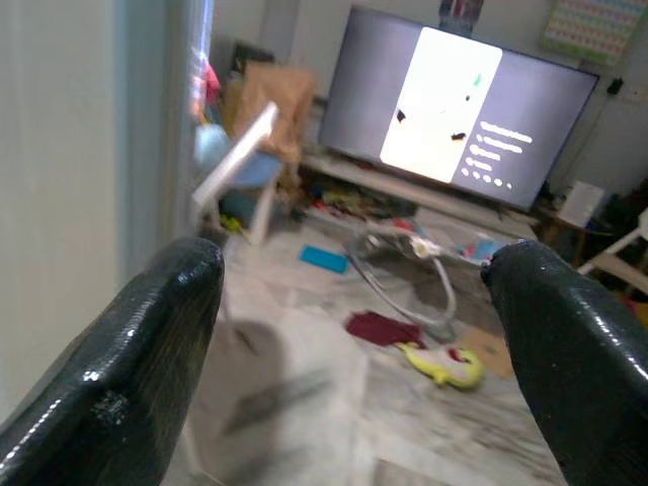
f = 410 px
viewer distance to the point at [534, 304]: 3 inches.
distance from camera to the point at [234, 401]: 40 inches.
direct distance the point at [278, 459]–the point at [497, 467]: 22 inches.
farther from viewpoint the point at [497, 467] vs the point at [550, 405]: The point at [497, 467].
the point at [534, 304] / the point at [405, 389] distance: 47 inches.
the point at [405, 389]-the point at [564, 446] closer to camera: The point at [564, 446].
